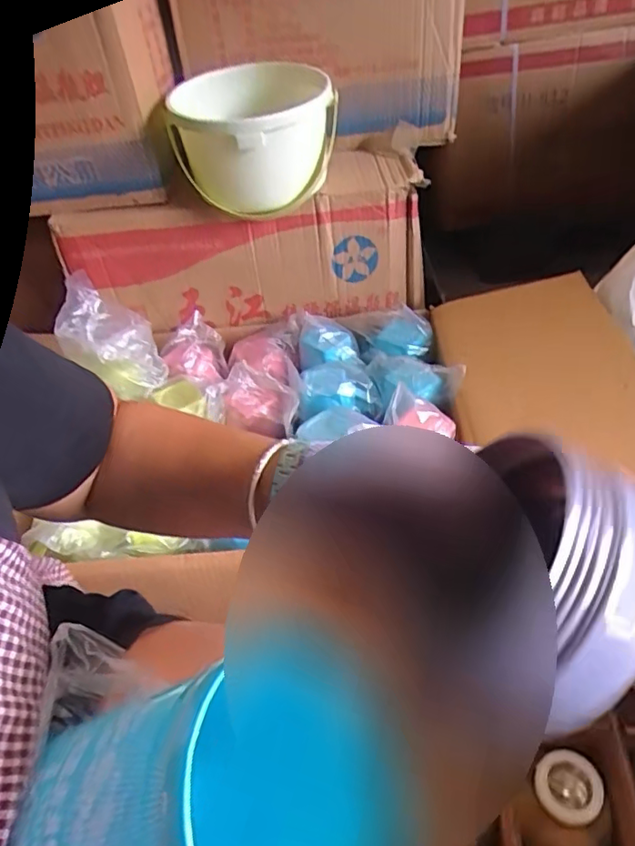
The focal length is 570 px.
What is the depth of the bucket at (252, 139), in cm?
83.1
